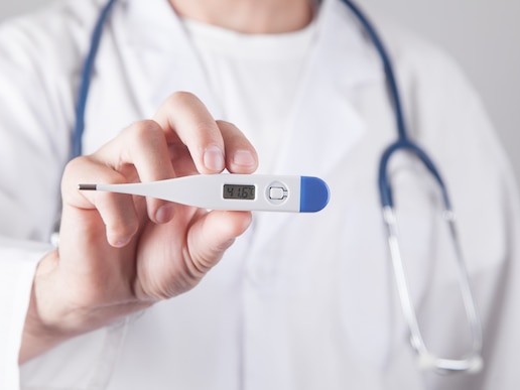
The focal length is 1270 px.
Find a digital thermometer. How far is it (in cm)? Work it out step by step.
Position in the image: (233, 191)
Edges: (80, 187), (328, 196)
Size in the image = √((328 - 80)² + (196 - 187)²) = 248 px
Actual size ≈ 12.4 cm
Depth = focal length × actual size / size in the image = 1270 × 12.4 / 248 = 63.5 cm
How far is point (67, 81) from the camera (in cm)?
93.4
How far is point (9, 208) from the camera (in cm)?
86.9
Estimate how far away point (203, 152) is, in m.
0.657
